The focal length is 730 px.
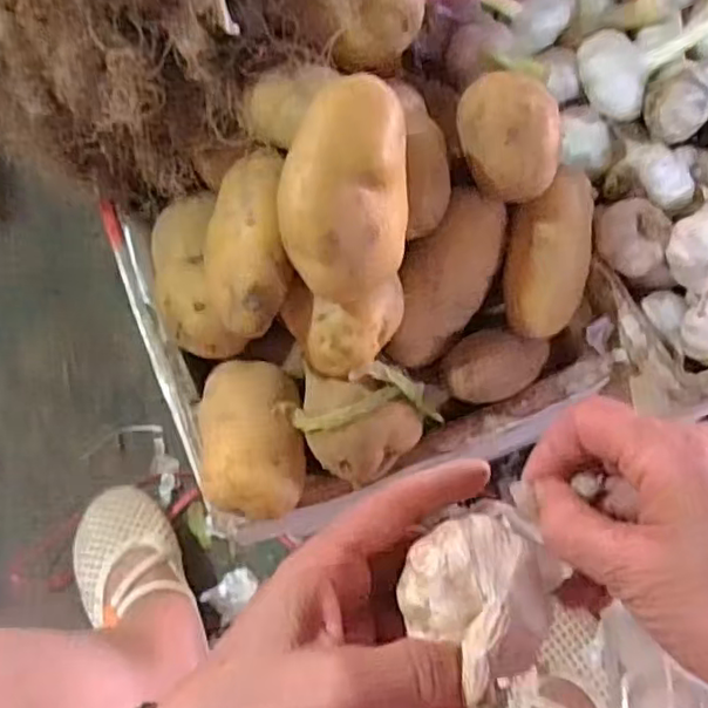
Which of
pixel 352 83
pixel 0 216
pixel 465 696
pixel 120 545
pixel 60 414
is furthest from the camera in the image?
pixel 0 216

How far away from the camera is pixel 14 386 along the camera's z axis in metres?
0.812

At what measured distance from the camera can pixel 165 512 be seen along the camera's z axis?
738mm

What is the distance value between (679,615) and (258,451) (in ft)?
0.915

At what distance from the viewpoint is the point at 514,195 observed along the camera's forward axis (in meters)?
0.469

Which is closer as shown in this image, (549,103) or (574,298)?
(549,103)

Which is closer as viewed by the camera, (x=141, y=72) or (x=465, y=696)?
(x=465, y=696)

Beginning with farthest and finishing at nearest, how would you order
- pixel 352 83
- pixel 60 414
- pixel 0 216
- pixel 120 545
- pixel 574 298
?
pixel 0 216
pixel 60 414
pixel 120 545
pixel 574 298
pixel 352 83

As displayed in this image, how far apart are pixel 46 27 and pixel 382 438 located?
32.2 centimetres

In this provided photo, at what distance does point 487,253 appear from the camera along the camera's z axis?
19.88 inches

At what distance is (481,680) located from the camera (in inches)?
9.78

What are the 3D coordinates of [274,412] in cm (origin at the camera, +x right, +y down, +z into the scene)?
(-5.2, 3.8, 47.8)

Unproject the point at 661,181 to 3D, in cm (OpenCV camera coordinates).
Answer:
(22.0, -12.4, 52.5)

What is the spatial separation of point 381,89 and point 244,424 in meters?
0.220

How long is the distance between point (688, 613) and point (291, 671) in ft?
0.423

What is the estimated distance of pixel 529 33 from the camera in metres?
0.588

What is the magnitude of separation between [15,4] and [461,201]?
11.66 inches

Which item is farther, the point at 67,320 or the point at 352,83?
the point at 67,320

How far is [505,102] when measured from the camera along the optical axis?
442 millimetres

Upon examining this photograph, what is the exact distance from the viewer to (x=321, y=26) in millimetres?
462

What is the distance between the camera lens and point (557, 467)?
292mm

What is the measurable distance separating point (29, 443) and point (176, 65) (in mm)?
492

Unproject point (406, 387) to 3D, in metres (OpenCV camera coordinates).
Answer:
(0.034, 0.021, 0.472)
